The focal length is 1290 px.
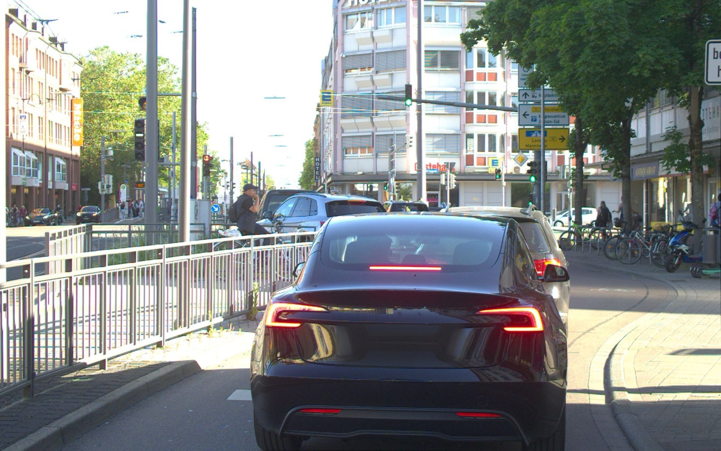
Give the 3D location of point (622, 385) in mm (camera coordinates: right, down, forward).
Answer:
(2191, 1354, 10649)

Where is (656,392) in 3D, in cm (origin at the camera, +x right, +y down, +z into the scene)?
(239, 136, 1031)

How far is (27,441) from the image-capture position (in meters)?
7.45

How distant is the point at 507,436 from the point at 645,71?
21.8m

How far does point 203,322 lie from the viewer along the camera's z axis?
12.6 metres

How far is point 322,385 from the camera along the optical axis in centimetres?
689

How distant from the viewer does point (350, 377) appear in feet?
22.6

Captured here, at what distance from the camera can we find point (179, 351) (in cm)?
1160

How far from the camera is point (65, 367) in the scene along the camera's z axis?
10.0m

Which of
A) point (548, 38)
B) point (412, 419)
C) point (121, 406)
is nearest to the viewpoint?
point (412, 419)

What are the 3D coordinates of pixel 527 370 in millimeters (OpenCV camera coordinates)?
(904, 792, 6880)

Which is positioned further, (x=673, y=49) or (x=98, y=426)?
(x=673, y=49)

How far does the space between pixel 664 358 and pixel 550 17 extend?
888 inches

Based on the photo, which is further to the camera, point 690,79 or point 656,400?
point 690,79

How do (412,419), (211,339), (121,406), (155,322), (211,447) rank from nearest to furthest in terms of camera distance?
1. (412,419)
2. (211,447)
3. (121,406)
4. (155,322)
5. (211,339)

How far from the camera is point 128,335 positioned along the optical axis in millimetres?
10640

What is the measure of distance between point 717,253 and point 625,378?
16048 millimetres

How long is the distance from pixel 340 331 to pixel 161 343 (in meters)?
4.77

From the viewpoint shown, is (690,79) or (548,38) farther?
(548,38)

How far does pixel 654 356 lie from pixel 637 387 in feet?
7.44

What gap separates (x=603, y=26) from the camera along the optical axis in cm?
2757

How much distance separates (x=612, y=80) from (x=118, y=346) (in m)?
20.2

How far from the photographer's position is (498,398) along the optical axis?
6.81 metres
